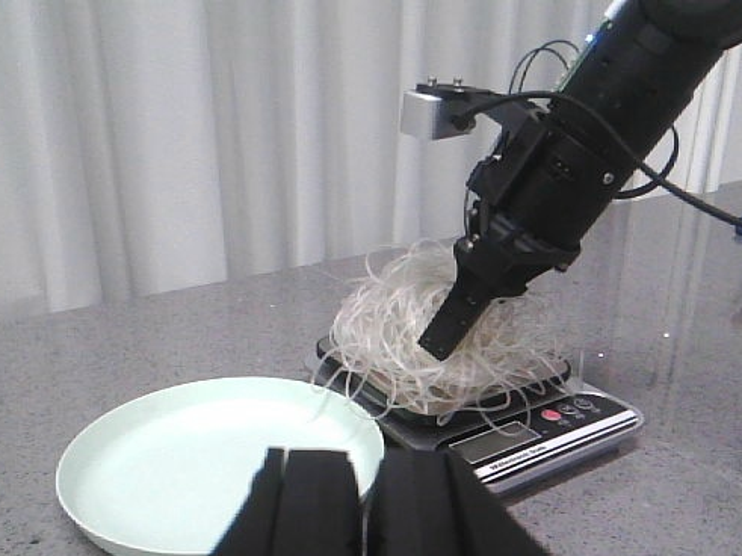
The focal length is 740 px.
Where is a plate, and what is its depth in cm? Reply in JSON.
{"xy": [153, 479], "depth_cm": 43.8}
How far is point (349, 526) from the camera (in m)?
0.094
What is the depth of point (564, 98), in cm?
37.0
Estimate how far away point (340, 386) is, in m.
0.509
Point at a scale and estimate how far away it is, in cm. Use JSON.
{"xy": [567, 422], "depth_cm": 45.4}
